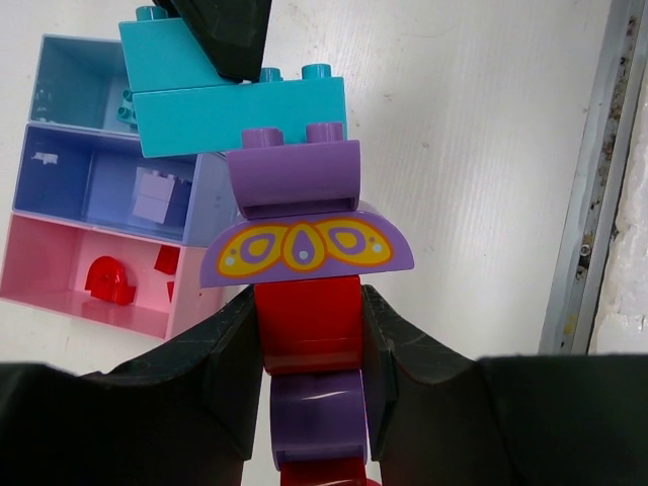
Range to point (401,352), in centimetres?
8.2 centimetres
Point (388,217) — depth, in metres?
0.331 metres
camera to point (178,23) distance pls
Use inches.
4.4 inches
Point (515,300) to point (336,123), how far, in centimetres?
25.4 centimetres
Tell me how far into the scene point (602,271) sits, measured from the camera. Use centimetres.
29.8 centimetres
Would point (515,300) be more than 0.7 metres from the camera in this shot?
No
